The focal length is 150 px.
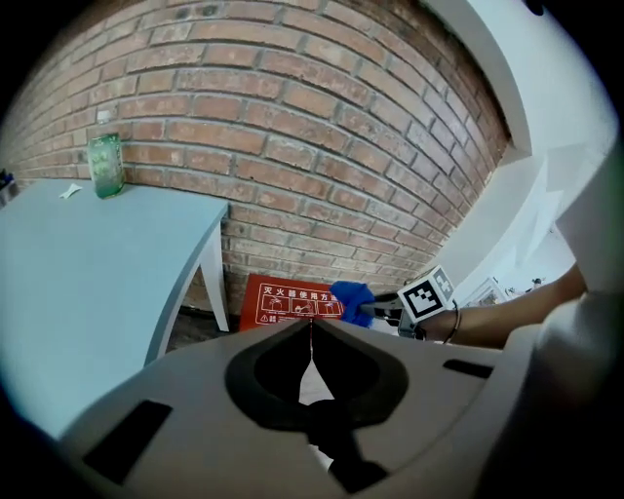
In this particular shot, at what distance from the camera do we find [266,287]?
0.449 m

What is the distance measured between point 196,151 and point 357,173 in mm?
398

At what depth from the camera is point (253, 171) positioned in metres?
0.309

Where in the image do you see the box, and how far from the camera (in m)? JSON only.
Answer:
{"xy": [292, 300], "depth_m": 0.453}

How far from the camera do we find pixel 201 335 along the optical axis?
2.099ft

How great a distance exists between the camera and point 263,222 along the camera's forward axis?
0.403m

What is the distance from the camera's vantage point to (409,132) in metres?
0.285

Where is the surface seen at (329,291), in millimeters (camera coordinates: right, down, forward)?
(54, 159, 533)

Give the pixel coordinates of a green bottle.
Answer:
[106,164]

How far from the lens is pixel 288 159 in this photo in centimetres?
30.6

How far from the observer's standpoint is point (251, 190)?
0.338 meters

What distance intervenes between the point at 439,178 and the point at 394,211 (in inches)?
8.04

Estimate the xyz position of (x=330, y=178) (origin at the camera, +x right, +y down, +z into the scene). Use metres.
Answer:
(0.039, -0.179, 0.352)

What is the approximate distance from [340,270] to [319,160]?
1.385 ft

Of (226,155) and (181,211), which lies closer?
(181,211)

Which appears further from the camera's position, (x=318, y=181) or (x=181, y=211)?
(x=318, y=181)

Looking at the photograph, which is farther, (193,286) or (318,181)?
(193,286)

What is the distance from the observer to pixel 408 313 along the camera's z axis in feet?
0.733

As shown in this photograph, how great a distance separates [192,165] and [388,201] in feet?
1.792
